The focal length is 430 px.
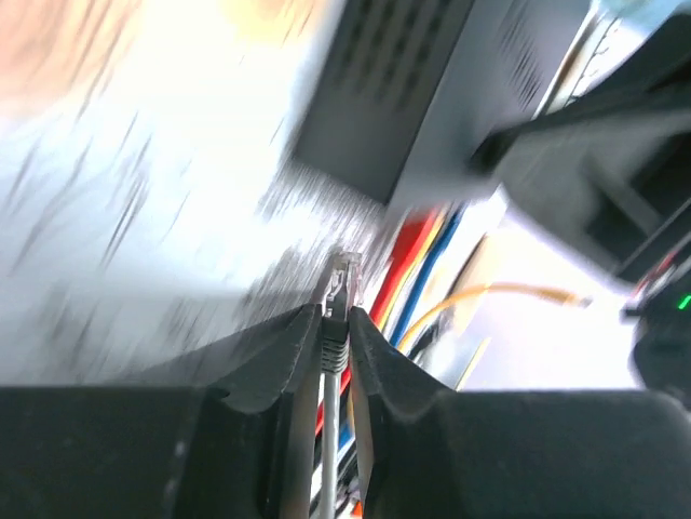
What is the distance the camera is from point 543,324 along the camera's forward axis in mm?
715

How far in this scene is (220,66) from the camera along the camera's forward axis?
0.066 metres

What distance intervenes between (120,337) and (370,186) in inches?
2.19

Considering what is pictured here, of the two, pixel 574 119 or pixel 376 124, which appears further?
pixel 574 119

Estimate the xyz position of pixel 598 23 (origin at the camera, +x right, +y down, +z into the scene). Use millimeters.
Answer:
(273, -250, 436)

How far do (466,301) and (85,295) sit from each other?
0.530 metres

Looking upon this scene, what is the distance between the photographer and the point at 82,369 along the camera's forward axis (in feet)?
0.240

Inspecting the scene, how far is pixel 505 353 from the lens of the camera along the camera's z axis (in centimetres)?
75.0

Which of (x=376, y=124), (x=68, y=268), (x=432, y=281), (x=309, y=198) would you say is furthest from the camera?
(x=432, y=281)

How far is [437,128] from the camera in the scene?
0.288 feet

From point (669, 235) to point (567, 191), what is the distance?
0.051m

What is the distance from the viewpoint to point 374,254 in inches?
7.20

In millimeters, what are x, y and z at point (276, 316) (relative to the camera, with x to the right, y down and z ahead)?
(-18, 16, 130)

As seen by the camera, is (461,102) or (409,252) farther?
(409,252)

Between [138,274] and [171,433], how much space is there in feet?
0.160

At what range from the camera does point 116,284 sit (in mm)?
70

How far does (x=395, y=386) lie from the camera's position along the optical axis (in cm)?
7.7

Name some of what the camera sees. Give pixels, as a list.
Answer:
- grey cable [326, 434]
